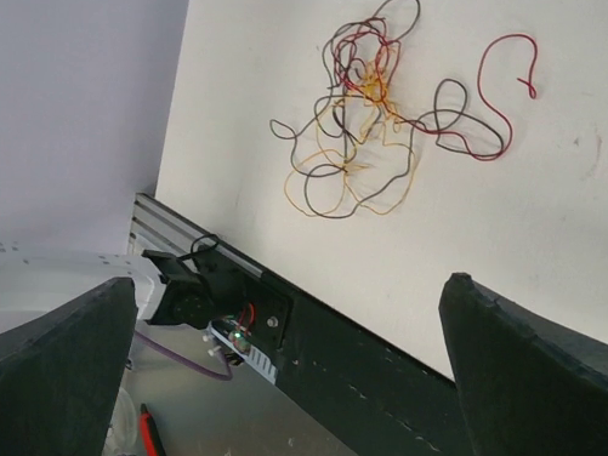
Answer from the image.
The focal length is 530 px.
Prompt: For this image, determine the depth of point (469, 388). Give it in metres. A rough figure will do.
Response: Roughly 0.13 metres.

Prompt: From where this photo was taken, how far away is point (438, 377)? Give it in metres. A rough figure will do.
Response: Maybe 0.50 metres.

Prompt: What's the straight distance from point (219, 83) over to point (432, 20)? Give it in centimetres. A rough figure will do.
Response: Close to 34 centimetres.

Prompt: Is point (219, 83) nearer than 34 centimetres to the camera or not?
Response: No

